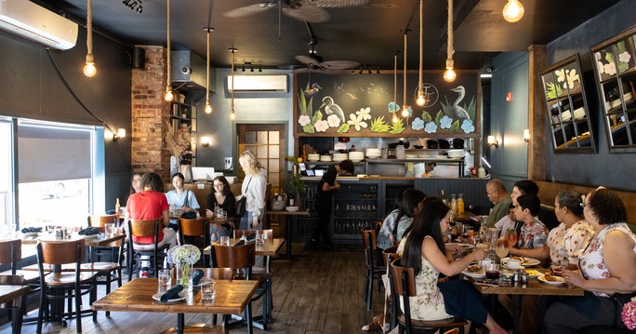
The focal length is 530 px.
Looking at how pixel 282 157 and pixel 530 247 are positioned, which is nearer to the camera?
pixel 530 247

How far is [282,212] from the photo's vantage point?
903 cm

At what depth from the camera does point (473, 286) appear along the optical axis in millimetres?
4046

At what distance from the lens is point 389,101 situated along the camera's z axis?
11.3m

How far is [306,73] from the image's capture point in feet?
37.3

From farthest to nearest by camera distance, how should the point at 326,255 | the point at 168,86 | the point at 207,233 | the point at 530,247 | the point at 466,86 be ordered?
the point at 466,86
the point at 326,255
the point at 207,233
the point at 168,86
the point at 530,247

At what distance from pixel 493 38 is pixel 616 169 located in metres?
2.25

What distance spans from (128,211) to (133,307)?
3874 millimetres

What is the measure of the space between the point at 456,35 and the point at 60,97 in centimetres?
511

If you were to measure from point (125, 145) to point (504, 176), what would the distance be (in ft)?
21.4

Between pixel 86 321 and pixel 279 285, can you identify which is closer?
pixel 86 321

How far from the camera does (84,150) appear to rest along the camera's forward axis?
791 centimetres

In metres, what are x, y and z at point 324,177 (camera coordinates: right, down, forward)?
(0.11, 0.19, 9.76)

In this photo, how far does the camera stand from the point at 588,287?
11.4ft

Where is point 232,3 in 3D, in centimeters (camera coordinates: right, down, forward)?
(-107, -207, 676)

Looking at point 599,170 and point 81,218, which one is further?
point 81,218

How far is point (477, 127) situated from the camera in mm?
11130

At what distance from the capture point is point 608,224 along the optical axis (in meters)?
3.67

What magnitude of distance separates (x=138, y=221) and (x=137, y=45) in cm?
396

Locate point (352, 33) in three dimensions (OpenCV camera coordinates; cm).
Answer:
(54, -207, 831)

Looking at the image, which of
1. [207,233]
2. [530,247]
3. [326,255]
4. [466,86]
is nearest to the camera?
[530,247]

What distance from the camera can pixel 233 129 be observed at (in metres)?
11.6

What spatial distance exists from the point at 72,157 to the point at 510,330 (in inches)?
243
